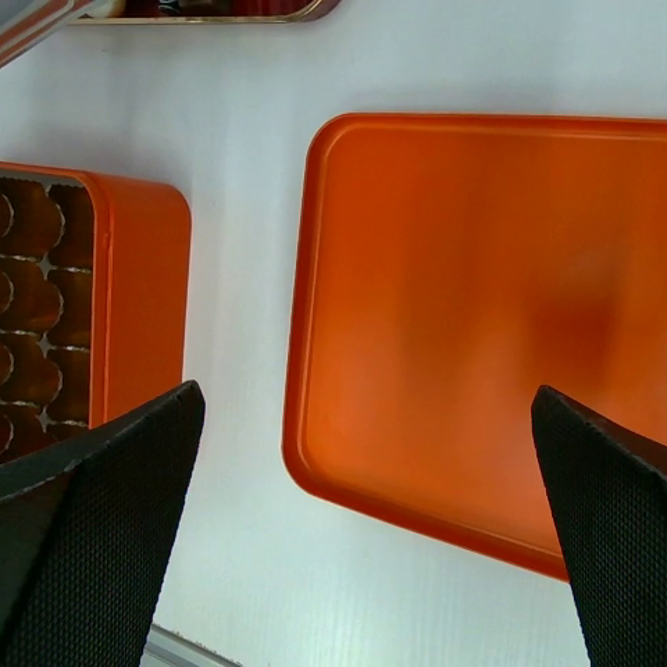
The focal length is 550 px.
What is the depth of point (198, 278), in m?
0.30
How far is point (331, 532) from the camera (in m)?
0.29
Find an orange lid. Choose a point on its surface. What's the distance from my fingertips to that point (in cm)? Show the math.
Where the fingertips would meet: pixel (365, 398), depth ≈ 14.9 cm
Orange lid: pixel (527, 320), depth ≈ 23.0 cm
Forward = object depth − fingertip depth = 23.0 − 14.9 = 8.1 cm
Right of the fingertips ≈ 6.7 cm
Down from the fingertips ≈ -2.3 cm
Total distance = √(forward² + right² + down²) = √(8.1² + 6.7² + (-2.3)²) = 10.8 cm
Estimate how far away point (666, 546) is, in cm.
8.2
